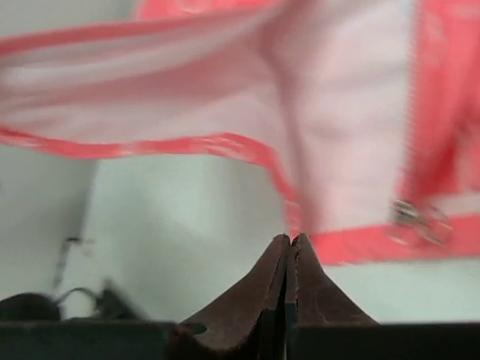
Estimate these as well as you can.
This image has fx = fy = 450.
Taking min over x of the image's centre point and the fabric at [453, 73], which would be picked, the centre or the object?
the centre
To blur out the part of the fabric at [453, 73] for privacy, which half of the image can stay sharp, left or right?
left
